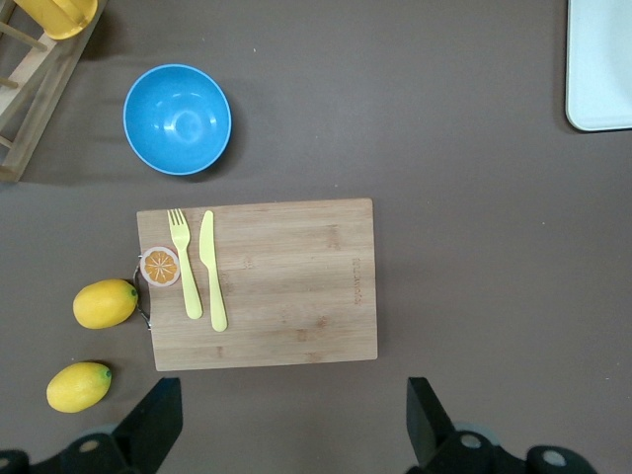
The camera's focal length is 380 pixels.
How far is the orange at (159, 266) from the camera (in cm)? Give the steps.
Real size ≈ 5.7 cm
Edge pixels: (159, 247), (159, 286)
Apparent size = 286 − 247 = 39 px
Distance from the camera = focal length × real size ÷ apparent size = 380 × 5.7 ÷ 39 = 55.5 cm
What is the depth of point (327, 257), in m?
0.55
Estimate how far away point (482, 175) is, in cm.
54.6
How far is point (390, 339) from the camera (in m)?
0.58
